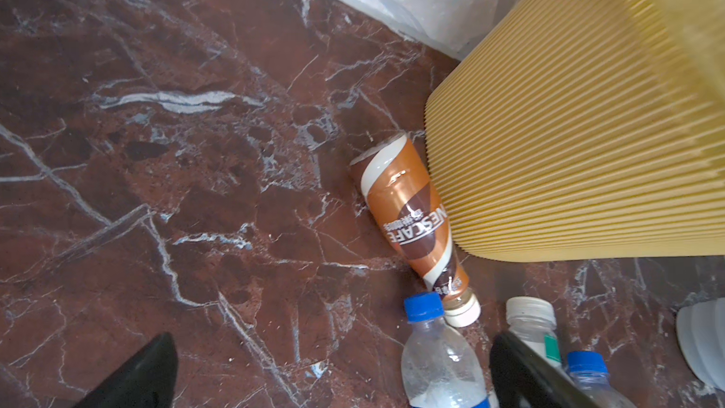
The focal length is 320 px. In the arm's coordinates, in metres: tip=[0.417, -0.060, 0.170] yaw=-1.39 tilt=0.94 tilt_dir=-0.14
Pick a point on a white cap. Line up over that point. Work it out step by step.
White cap: at (529, 306)
Where the gripper would land: (243, 334)
Gap right in the image ≈ 0.260 m
Gap up in the image ≈ 0.017 m
Image right, in the arm's axes = (cos(yaw), sin(yaw)) = (cos(-1.39), sin(-1.39)) = (0.180, -0.984)
Image up, in the arm's axes = (-sin(yaw), cos(yaw)) = (0.984, 0.180)
Move = gap right × image right + gap up × image up = 0.260 × (0.180, -0.984) + 0.017 × (0.984, 0.180) = (0.064, -0.253) m
Goal = tip + move = (0.417, -0.060) + (0.064, -0.253) = (0.481, -0.313) m
Distance to move = √(0.064² + (-0.253)²) = 0.261 m
Lined up before moving (within 0.02 m)? 0.261 ≥ 0.02, so no
